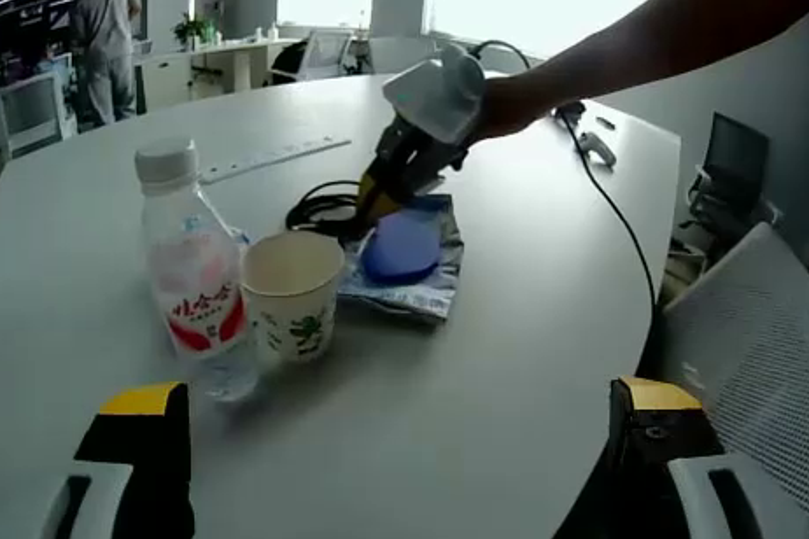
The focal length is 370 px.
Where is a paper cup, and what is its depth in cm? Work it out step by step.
Pixel: (291, 272)
Endpoints: (293, 231), (293, 361)
Size in the image = 361 - 231 = 130 px
Actual size ≈ 9.5 cm
Distance = focal length × actual size / size in the image = 370 × 9.5 / 130 = 27.0 cm
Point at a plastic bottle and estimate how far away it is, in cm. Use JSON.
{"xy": [189, 245], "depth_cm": 16.3}
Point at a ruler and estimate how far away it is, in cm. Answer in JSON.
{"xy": [218, 172], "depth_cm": 53.2}
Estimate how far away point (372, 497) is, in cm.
17.9
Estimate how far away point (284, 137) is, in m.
0.682
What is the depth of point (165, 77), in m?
2.485
